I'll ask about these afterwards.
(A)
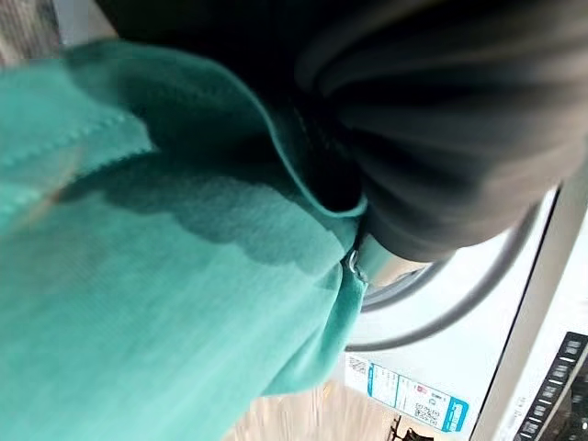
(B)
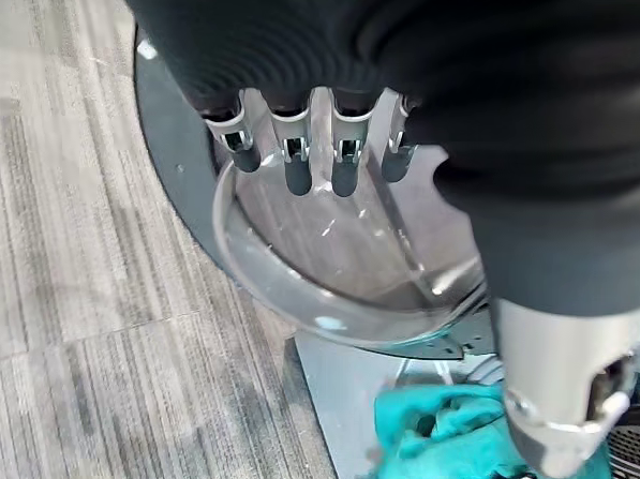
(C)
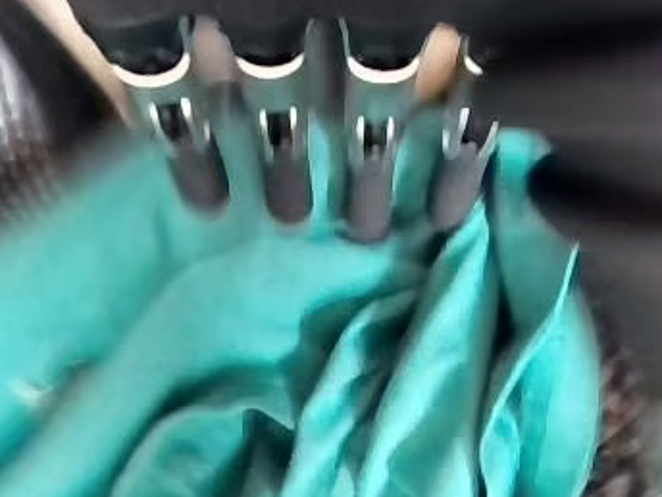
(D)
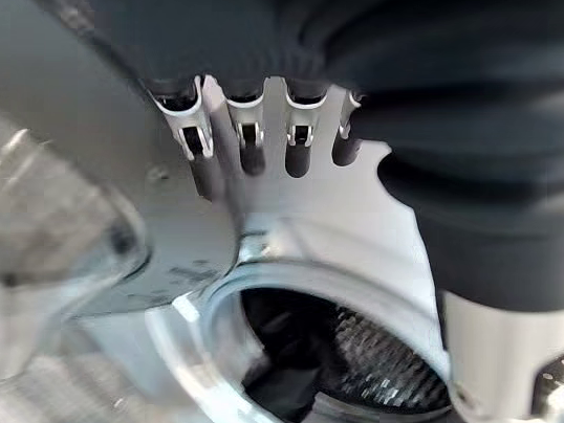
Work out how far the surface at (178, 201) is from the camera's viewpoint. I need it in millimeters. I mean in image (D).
220
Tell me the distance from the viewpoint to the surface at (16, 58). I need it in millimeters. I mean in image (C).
95
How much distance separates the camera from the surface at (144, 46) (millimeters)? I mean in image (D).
84
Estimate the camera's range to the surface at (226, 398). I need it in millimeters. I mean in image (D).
537
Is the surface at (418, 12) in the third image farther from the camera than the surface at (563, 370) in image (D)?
no
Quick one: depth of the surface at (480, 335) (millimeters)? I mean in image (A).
262
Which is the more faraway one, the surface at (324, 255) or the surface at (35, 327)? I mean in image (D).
surface at (324, 255)
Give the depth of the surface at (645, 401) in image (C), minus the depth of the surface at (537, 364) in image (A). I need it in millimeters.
-177
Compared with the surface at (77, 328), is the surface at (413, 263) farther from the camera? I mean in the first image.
yes
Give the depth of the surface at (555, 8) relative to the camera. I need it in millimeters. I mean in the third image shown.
43
